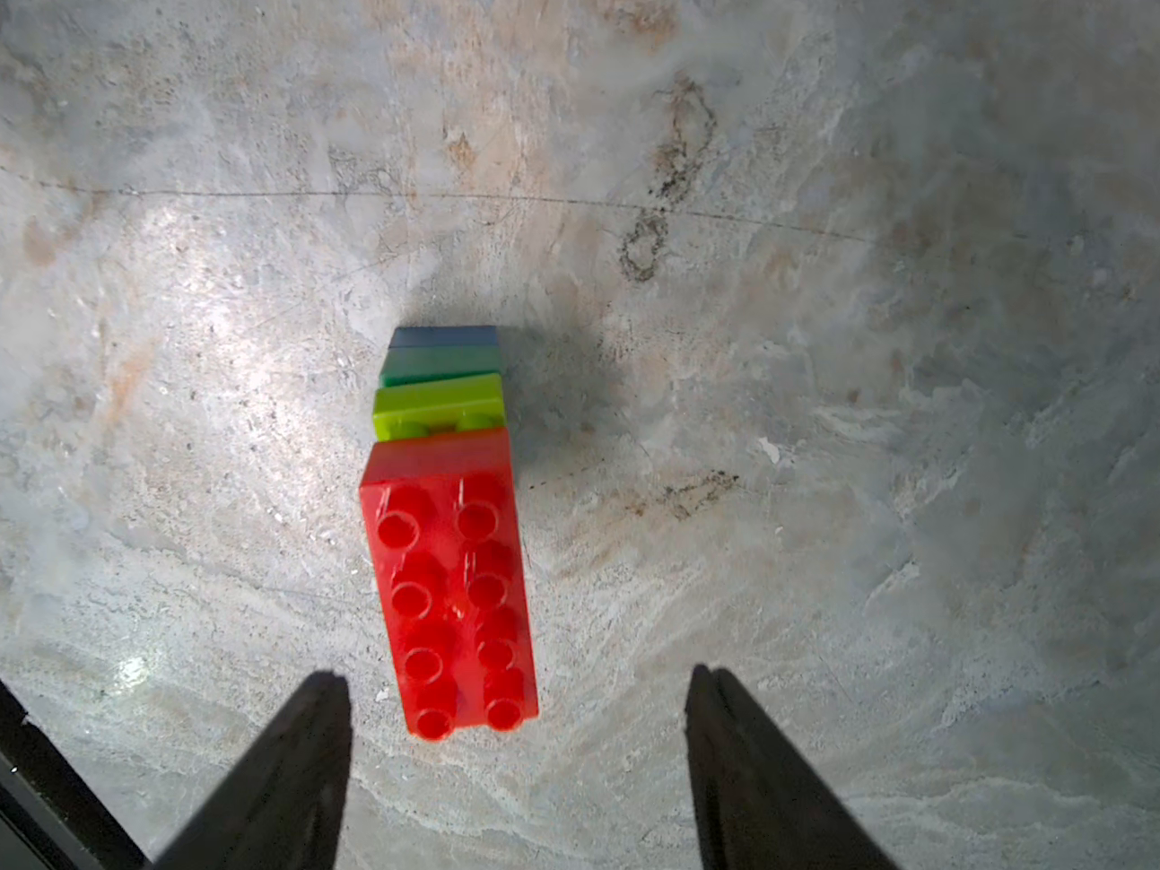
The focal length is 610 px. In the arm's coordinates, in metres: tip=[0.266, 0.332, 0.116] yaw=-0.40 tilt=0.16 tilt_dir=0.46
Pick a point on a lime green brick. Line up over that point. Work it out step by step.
Lime green brick: pixel (458, 404)
Spot straight below the gripper: (487, 555)
Gap right in the image: about -0.004 m
Gap up in the image: about 0.021 m
Image right, in the arm's axes = (cos(yaw), sin(yaw)) = (cos(-0.40), sin(-0.40)) = (0.921, -0.389)
Image up, in the arm's axes = (-sin(yaw), cos(yaw)) = (0.389, 0.921)
Move = gap right * image right + gap up * image up = -0.004 * (0.921, -0.389) + 0.021 * (0.389, 0.921) = (0.004, 0.021) m
New position = tip + move = (0.266, 0.332) + (0.004, 0.021) = (0.270, 0.353) m
Distance to move = sqrt(0.004^2 + 0.021^2) = 0.021 m
Lined up already (within 0.02 m)? 0.021 >= 0.02, so no
